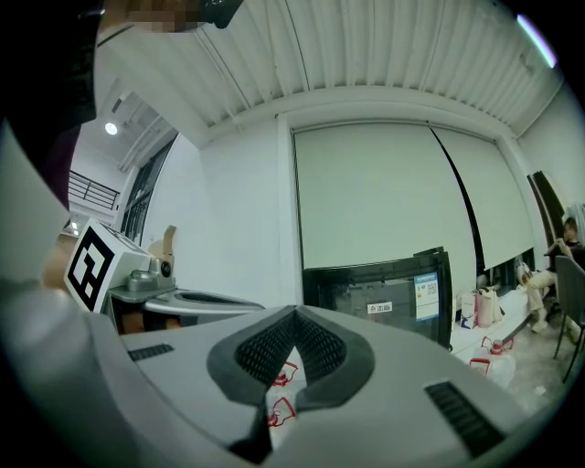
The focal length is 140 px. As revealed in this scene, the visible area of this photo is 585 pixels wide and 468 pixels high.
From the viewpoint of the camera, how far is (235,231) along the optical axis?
109.6cm

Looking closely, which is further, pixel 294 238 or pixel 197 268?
pixel 197 268

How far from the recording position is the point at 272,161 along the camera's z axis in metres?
1.155

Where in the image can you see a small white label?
(379, 308)

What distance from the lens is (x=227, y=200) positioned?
3.920 ft

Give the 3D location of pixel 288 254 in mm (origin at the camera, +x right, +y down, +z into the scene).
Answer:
(-43, 128, 912)

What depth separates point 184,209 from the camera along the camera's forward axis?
136.5cm

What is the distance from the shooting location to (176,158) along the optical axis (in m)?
1.793

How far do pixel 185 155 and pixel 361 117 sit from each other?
8.530 ft

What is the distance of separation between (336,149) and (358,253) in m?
1.036

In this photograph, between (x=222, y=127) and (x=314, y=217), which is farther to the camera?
(x=222, y=127)

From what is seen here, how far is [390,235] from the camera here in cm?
95.4

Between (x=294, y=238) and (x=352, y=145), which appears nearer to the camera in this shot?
(x=294, y=238)

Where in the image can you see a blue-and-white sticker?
(425, 297)

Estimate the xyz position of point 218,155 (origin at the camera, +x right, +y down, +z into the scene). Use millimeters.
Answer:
(-915, -961, 1405)

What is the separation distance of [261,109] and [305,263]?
5.829 ft

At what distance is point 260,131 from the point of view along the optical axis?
131.9 centimetres

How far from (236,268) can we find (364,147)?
5.365 feet

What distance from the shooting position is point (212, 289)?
1050 millimetres
